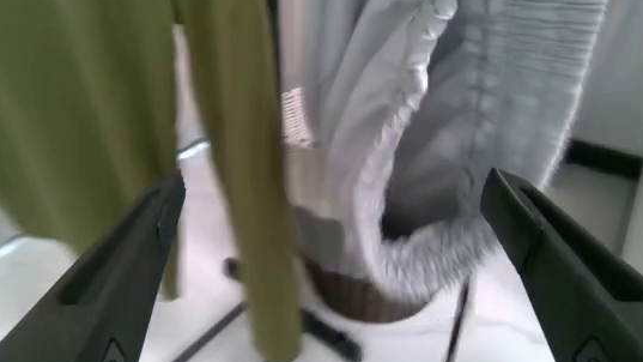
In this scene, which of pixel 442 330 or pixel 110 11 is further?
pixel 442 330

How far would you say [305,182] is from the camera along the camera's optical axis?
66.8cm

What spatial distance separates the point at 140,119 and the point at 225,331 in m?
0.620

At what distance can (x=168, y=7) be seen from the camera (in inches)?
12.00

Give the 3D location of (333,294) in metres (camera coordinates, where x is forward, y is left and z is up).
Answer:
(0.839, -0.026, -0.246)

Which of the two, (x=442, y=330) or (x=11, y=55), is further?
(x=442, y=330)

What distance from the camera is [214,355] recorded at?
796 millimetres

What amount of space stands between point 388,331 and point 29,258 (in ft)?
3.111

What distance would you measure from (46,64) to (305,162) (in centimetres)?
38.5

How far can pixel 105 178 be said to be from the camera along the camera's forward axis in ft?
1.305

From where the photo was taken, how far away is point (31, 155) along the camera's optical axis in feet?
1.201

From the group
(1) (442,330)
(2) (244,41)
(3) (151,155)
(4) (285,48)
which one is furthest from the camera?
(1) (442,330)

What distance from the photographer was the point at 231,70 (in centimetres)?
29.9

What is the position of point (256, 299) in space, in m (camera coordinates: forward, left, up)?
(0.442, 0.075, -0.136)

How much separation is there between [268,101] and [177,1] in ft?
0.337

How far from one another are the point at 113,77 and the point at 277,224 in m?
0.202

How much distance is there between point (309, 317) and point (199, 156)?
77.2 cm

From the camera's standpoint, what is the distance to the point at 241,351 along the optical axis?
0.806 metres

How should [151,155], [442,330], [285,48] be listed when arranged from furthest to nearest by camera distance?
[442,330] > [285,48] > [151,155]

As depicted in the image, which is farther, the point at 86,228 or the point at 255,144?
the point at 86,228

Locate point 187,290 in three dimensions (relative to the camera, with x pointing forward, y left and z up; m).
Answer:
(0.928, 0.328, -0.269)

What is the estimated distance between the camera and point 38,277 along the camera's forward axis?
3.077ft

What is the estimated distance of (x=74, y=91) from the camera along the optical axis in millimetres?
349
